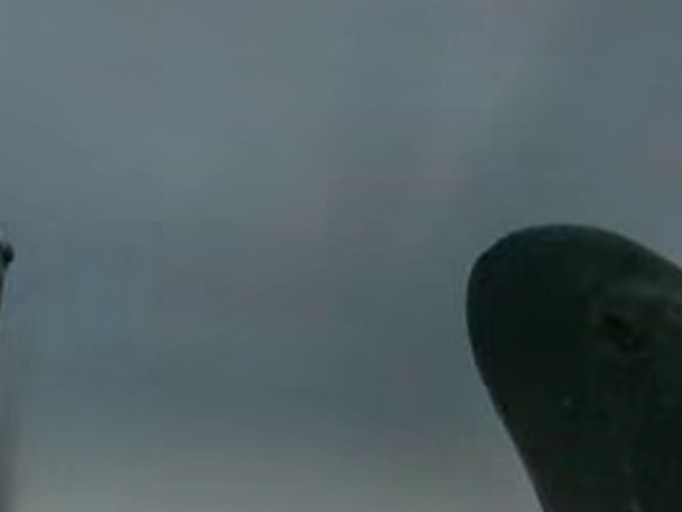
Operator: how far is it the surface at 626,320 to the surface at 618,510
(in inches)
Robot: 0.5 inches.
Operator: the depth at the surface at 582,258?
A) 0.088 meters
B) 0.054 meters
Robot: A
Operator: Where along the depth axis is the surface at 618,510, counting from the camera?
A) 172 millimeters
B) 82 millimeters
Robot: B
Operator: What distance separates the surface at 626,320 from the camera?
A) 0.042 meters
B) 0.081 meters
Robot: B
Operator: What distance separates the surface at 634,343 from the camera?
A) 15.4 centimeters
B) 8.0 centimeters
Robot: B
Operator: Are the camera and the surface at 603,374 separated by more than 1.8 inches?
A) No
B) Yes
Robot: B
